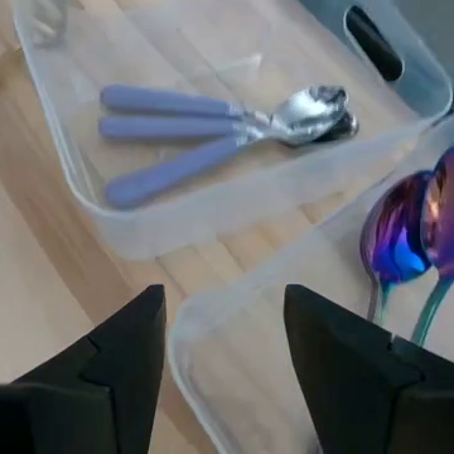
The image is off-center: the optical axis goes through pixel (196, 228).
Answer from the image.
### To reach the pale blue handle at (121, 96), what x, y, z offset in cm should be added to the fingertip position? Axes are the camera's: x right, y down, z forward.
(-5.7, -10.5, 15.7)

